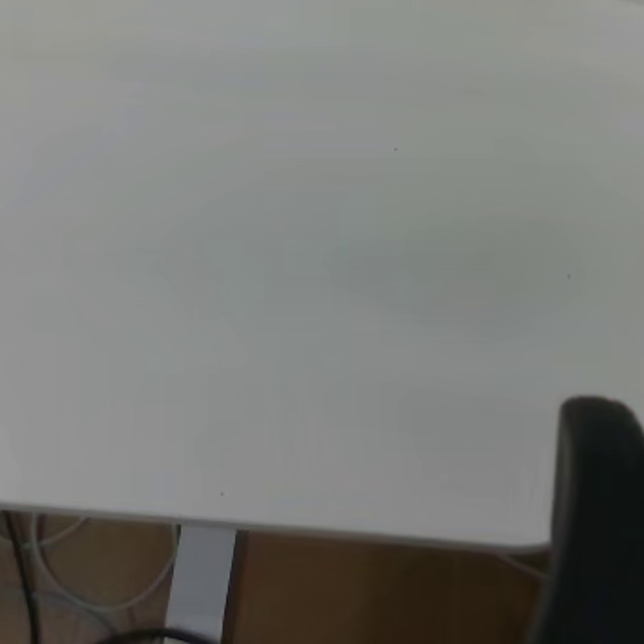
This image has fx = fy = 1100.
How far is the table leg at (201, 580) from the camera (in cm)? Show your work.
Real size ≈ 5.5 cm
Edges: (175, 577), (227, 584)
Size in the image = √((227 − 175)² + (584 − 577)²) = 52 px
Distance = focal length × real size / size in the image = 1100 × 5.5 / 52 = 116.3 cm
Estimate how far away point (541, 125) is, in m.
0.520
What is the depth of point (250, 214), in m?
0.501
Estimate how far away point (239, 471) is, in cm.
45.0
